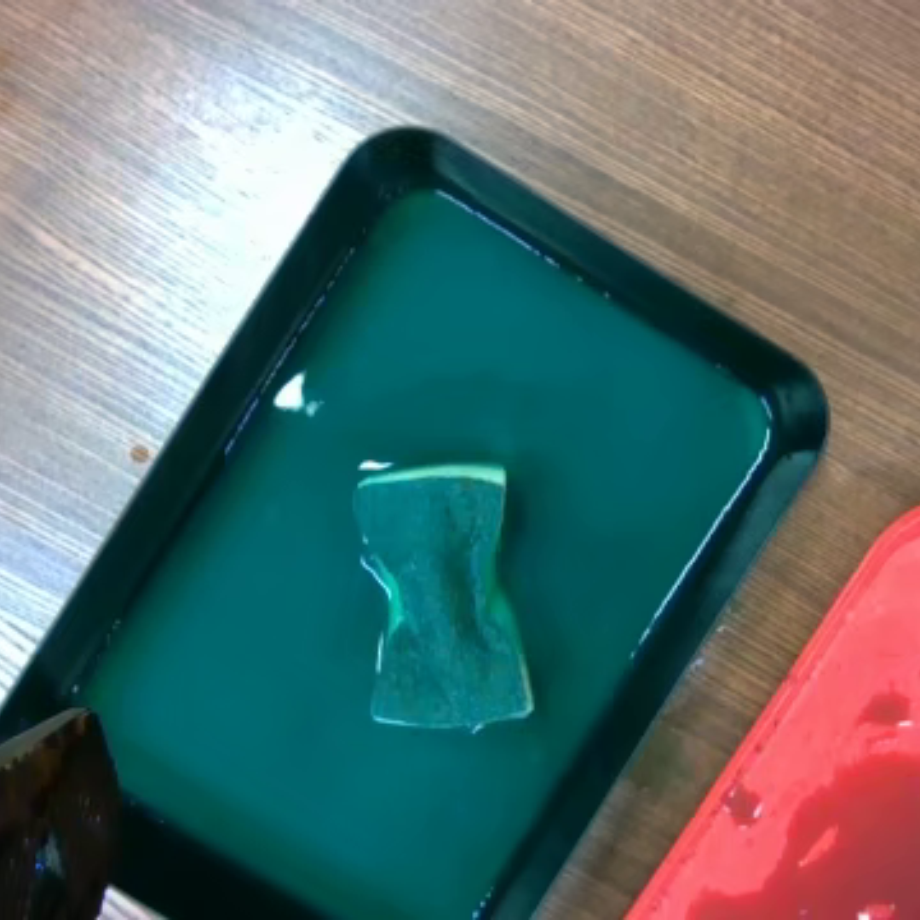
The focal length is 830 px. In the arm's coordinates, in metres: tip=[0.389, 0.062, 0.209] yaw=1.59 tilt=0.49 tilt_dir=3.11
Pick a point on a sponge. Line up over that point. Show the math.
Sponge: pixel (448, 681)
Spot straight below the gripper: (516, 569)
Offset right in the picture: about -0.024 m
Offset up in the picture: about -0.038 m
Picture right, in the arm's axes = (cos(yaw), sin(yaw)) = (cos(1.59), sin(1.59)) = (-0.019, 1.000)
Picture up, in the arm's axes = (-sin(yaw), cos(yaw)) = (-1.000, -0.019)
Move = offset right * picture right + offset up * picture up = -0.024 * (-0.019, 1.000) + (-0.038) * (-1.000, -0.019) = (0.038, -0.023) m
New position = tip + move = (0.389, 0.062) + (0.038, -0.023) = (0.427, 0.039) m
Length of the move = sqrt(0.038^2 + (-0.023)^2) = 0.044 m
Lined up before the move (within 0.02 m)? 0.044 >= 0.02, so no
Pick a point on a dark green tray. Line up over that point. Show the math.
Dark green tray: pixel (461, 336)
Spot straight below the gripper: (516, 569)
Offset right in the picture: about -0.022 m
Offset up in the picture: about 0.087 m
Picture right, in the arm's axes = (cos(yaw), sin(yaw)) = (cos(1.59), sin(1.59)) = (-0.019, 1.000)
Picture up, in the arm's axes = (-sin(yaw), cos(yaw)) = (-1.000, -0.019)
Move = offset right * picture right + offset up * picture up = -0.022 * (-0.019, 1.000) + 0.087 * (-1.000, -0.019) = (-0.087, -0.024) m
New position = tip + move = (0.389, 0.062) + (-0.087, -0.024) = (0.302, 0.038) m
Length of the move = sqrt((-0.087)^2 + (-0.024)^2) = 0.090 m
Lined up before the move (within 0.02 m)? 0.090 >= 0.02, so no
